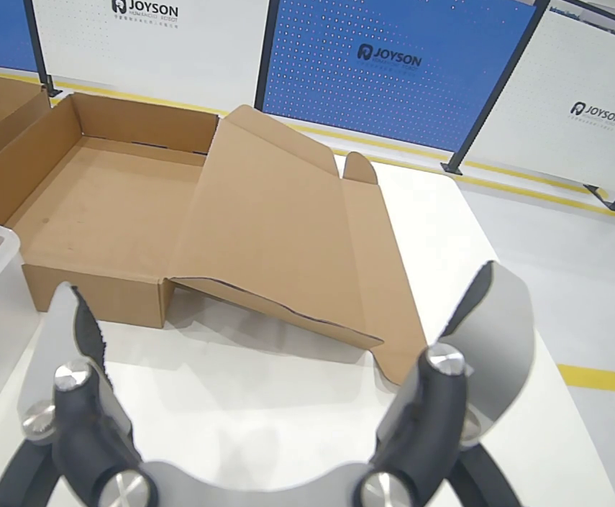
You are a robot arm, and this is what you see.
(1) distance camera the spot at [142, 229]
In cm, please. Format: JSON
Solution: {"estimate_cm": 38.1}
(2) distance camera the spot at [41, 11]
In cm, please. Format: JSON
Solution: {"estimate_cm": 192.6}
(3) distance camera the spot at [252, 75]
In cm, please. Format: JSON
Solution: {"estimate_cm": 229.4}
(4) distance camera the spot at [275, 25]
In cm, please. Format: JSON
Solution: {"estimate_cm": 209.7}
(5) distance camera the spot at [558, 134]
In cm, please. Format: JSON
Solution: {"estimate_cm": 257.4}
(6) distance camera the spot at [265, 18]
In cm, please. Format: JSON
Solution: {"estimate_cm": 206.4}
